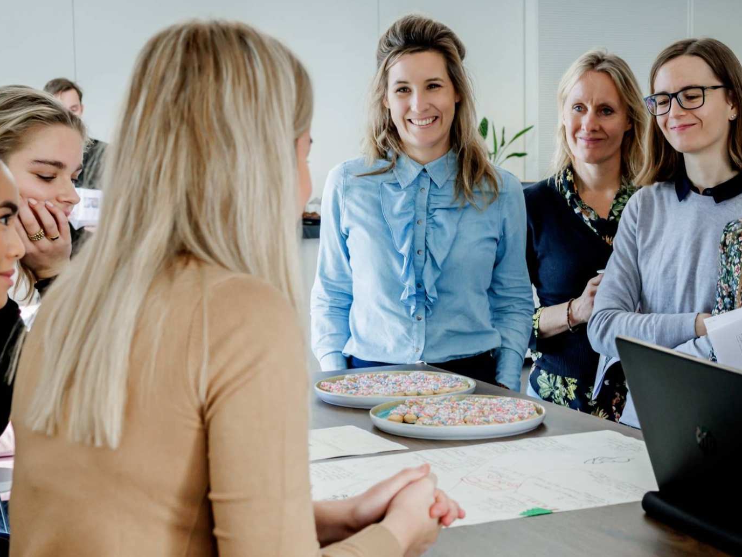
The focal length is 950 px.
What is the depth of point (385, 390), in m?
1.915
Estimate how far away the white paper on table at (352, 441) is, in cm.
164.8
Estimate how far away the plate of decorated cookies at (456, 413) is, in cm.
172.4
